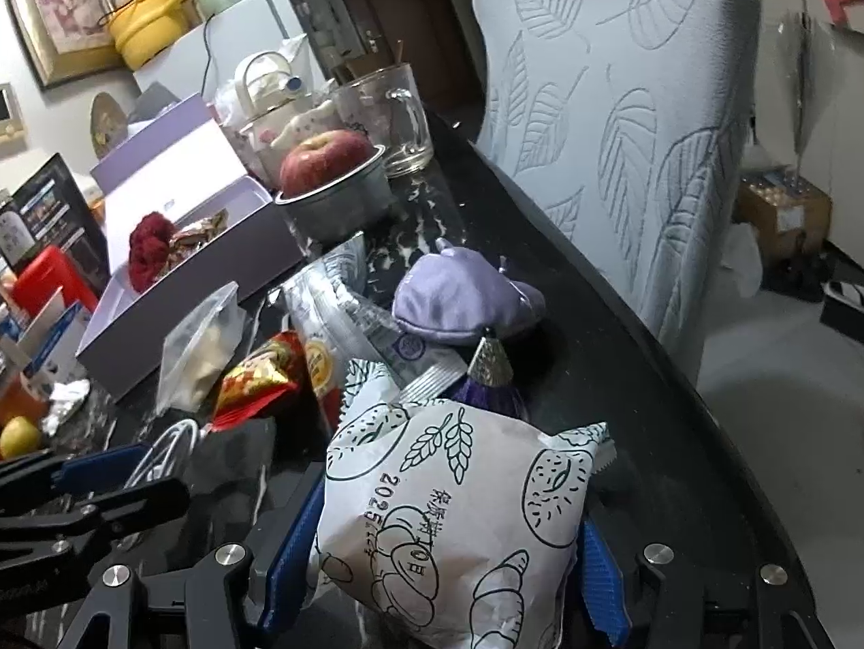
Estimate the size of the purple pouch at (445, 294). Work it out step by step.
Actual size ≈ 5.2 cm
Edge pixels: (408, 270), (513, 337)
Apparent size = sqrt((513 - 408)^2 + (337 - 270)^2) = 125 px
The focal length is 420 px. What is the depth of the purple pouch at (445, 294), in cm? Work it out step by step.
Distance = focal length * actual size / apparent size = 420 * 5.2 / 125 = 17.5 cm
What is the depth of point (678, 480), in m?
0.120
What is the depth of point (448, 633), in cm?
7.7
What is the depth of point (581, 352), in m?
0.172
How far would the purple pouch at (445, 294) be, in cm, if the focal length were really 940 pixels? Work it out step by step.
Distance = focal length * actual size / apparent size = 940 * 5.2 / 125 = 39.1 cm
